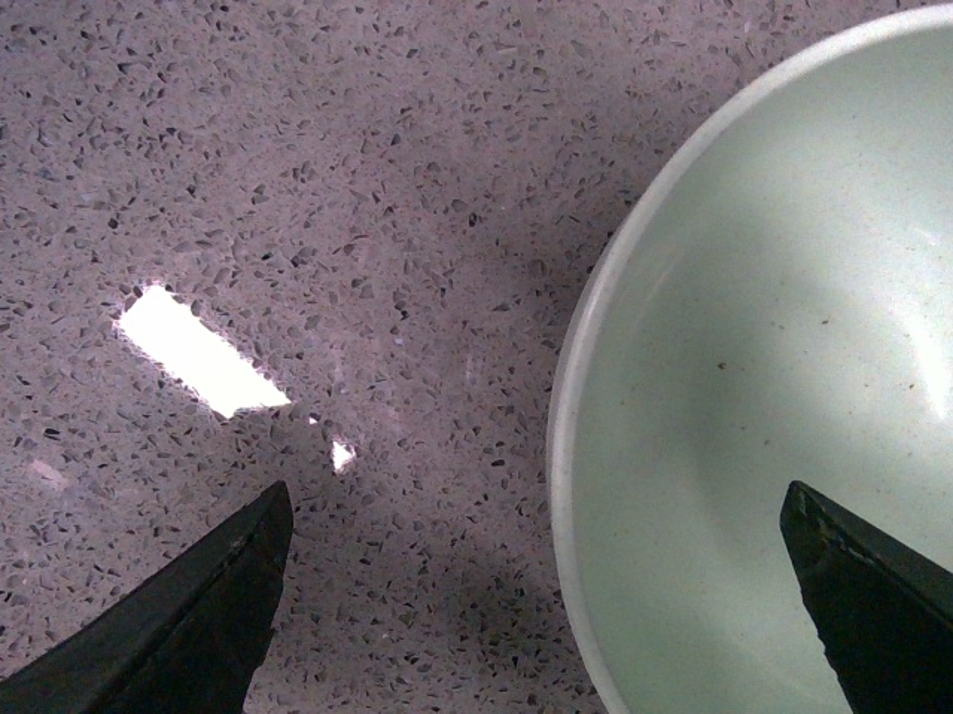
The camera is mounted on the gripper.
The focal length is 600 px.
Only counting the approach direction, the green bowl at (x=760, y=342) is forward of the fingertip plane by 4.1 centimeters.
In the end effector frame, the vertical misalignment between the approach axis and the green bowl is 0.8 centimeters up.
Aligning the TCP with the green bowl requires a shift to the right.
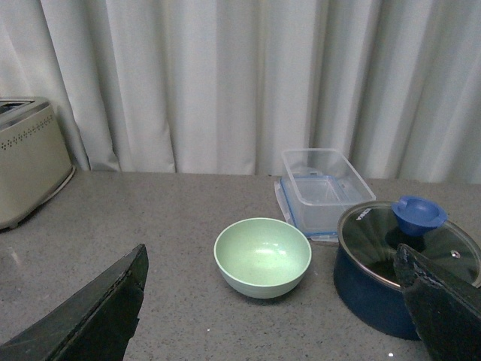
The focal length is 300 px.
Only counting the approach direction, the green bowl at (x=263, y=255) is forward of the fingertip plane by 27.0 centimeters.
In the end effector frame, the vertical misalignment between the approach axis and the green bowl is 25.7 centimeters down.
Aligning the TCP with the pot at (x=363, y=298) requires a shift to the right.
